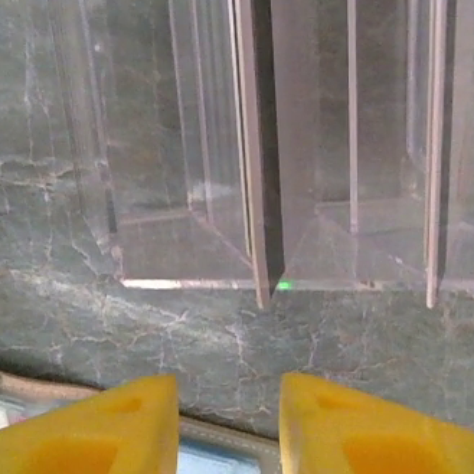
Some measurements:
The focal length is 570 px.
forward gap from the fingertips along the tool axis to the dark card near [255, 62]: 25 mm
